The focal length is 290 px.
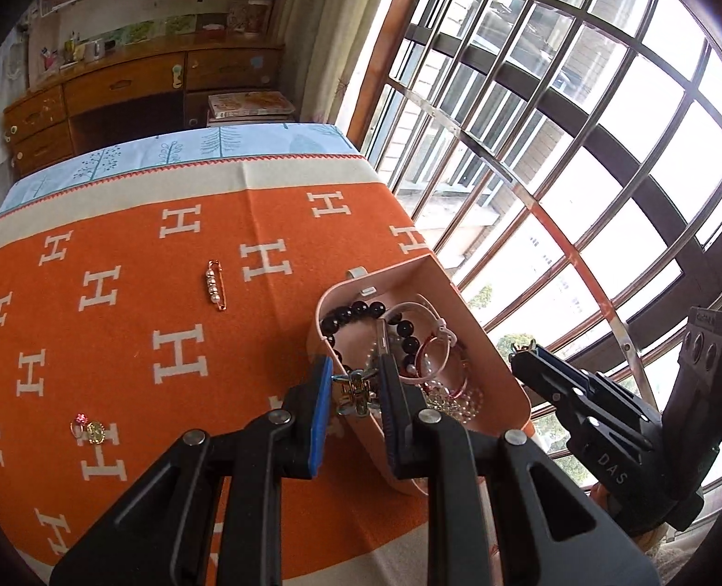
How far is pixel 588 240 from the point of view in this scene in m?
0.355

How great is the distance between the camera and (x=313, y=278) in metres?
0.265

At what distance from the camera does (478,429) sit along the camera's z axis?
0.729 feet

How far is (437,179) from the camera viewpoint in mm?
638

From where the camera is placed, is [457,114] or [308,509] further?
[457,114]

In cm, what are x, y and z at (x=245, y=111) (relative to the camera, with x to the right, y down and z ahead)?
(-31.7, -49.8, 62.2)

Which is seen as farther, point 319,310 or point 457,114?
point 457,114

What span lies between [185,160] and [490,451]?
1.424ft

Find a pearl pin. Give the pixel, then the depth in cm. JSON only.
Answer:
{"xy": [214, 284], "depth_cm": 22.5}

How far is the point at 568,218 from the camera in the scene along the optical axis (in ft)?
1.257

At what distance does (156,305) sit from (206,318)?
5.0 centimetres

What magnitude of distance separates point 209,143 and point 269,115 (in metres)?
0.426

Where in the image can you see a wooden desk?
(130,99)

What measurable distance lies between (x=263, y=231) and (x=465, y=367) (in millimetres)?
239

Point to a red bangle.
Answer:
(449, 364)

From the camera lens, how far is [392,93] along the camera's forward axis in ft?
2.342

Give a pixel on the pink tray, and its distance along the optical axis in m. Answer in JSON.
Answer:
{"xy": [445, 290], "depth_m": 0.252}

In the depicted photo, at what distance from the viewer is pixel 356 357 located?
229 mm

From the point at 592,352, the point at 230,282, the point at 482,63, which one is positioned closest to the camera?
the point at 230,282

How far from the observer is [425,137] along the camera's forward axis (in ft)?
2.149

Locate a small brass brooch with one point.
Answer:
(351, 395)

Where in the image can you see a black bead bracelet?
(349, 313)

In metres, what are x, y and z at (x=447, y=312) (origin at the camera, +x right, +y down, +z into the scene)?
(0.080, 0.018, 0.256)
